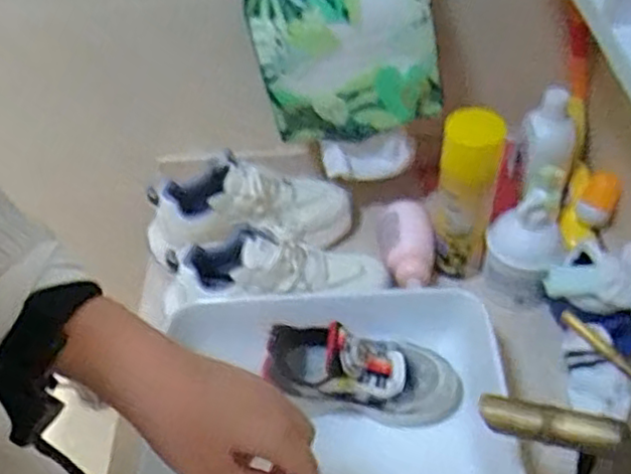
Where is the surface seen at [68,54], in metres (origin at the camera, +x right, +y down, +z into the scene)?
(-0.309, -0.229, 0.834)

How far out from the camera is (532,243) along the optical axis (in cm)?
71.3

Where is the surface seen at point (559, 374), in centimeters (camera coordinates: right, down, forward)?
(26.6, 15.1, 71.3)

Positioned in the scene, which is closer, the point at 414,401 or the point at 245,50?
the point at 414,401

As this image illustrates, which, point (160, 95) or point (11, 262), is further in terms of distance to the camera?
point (160, 95)

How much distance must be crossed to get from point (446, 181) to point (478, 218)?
0.058 meters

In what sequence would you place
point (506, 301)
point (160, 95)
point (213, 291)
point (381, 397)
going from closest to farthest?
point (381, 397)
point (213, 291)
point (506, 301)
point (160, 95)

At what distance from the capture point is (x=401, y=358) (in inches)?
25.33

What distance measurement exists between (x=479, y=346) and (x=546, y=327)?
0.454ft

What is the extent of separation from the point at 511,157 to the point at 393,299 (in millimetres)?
312

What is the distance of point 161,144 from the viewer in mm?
909

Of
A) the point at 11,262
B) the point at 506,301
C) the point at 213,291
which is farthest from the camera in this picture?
the point at 506,301

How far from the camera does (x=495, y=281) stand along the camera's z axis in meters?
0.774

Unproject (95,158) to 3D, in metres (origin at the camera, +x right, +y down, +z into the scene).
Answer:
(-0.304, -0.108, 0.916)

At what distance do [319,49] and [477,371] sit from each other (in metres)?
0.382

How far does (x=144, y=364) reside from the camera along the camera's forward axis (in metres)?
0.373

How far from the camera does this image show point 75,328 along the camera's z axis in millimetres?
360

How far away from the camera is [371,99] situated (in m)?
0.760

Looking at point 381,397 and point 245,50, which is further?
point 245,50

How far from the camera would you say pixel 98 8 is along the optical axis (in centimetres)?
79.5

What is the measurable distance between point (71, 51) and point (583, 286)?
2.184 ft

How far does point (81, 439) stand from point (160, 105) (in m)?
0.436

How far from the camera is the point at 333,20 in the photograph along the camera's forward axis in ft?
2.365
